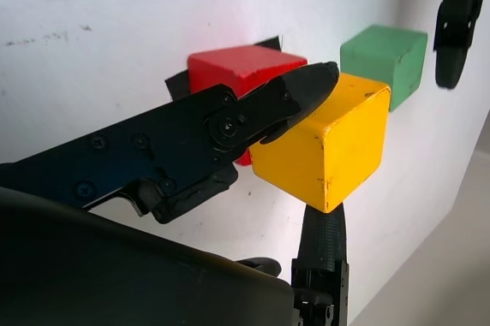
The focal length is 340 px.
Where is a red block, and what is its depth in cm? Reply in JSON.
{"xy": [240, 63], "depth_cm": 16.1}
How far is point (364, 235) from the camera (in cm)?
53.0
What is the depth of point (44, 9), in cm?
12.6
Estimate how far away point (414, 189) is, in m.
0.616
